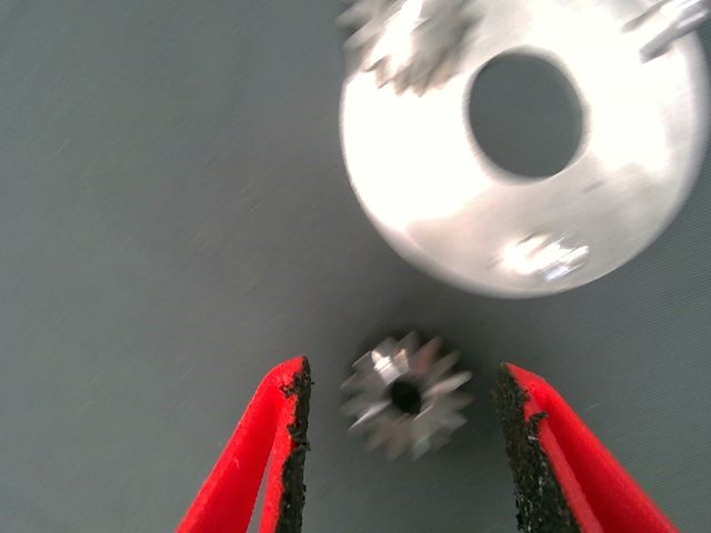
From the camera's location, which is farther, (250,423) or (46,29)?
(46,29)

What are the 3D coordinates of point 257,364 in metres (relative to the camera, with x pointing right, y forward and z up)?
(-0.042, 0.170, -0.037)

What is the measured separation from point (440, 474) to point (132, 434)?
0.123 m

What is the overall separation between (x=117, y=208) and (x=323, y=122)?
8.7 centimetres

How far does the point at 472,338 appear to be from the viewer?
0.171 metres

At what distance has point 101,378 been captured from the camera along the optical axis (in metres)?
0.168

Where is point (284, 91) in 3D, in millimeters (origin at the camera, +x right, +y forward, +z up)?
(-30, 168, 70)

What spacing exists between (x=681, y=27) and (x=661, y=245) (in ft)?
0.256

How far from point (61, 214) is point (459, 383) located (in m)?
0.170

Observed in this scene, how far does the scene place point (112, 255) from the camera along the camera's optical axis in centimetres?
16.8

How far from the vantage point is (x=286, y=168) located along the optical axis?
16.8cm

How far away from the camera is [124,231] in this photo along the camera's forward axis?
6.60 inches

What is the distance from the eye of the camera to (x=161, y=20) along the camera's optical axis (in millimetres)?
166

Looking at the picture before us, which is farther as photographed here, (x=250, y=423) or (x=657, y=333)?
(x=657, y=333)

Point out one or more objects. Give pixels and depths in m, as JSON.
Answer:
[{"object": "loose planetary gear", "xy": [406, 396], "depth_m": 0.171}]

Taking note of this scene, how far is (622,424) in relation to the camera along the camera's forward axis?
0.174m

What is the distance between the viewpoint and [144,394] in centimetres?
16.9
